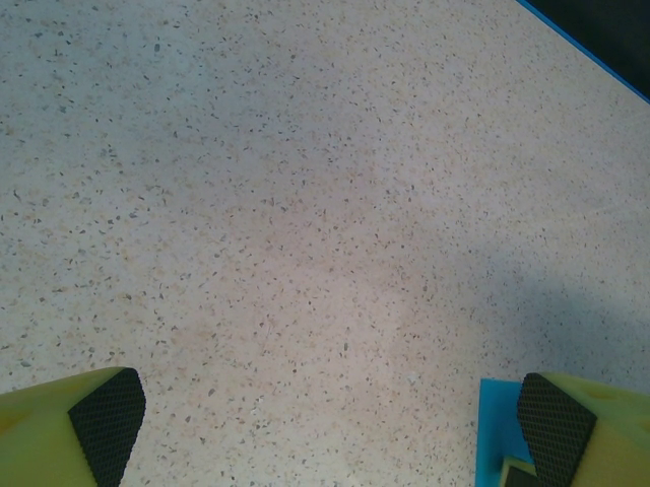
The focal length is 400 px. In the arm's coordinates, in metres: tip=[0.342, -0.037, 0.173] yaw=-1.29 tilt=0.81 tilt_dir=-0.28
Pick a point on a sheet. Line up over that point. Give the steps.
Sheet: at (498, 431)
Where the gripper would land: (198, 344)
Error right in the picture ≈ 0.252 m
Error up in the picture ≈ -0.080 m
Picture right, in the arm's axes = (cos(yaw), sin(yaw)) = (cos(-1.29), sin(-1.29)) = (0.277, -0.961)
Picture up, in the arm's axes = (-sin(yaw), cos(yaw)) = (0.961, 0.277)
Move = error right · picture right + error up · picture up = 0.252 · (0.277, -0.961) + (-0.080) · (0.961, 0.277) = (-0.007, -0.264) m
Goal = tip + move = (0.342, -0.037) + (-0.007, -0.264) = (0.335, -0.301) m
Length of the move = √((-0.007)² + (-0.264)²) = 0.264 m
Lined up to begin with (within 0.02 m)? 0.264 ≥ 0.02, so no
